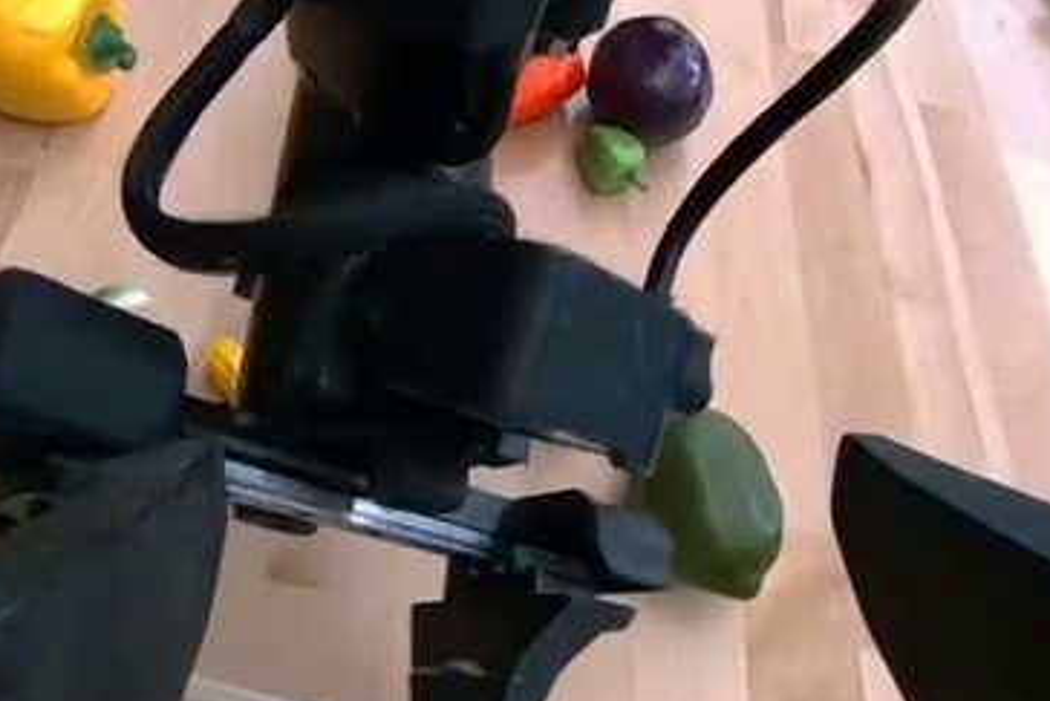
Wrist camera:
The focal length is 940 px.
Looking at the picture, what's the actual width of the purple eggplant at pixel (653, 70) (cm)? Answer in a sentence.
Edge to edge, the purple eggplant at pixel (653, 70) spans 6.5 cm.

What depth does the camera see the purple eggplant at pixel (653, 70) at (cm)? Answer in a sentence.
The distance between the lens and the purple eggplant at pixel (653, 70) is 47.7 cm.

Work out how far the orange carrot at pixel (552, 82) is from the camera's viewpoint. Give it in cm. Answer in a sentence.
Seen from the camera, the orange carrot at pixel (552, 82) lies at a depth of 48.5 cm.

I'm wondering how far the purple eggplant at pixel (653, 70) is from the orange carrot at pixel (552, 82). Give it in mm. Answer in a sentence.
From the orange carrot at pixel (552, 82) to the purple eggplant at pixel (653, 70) it is 51 mm.

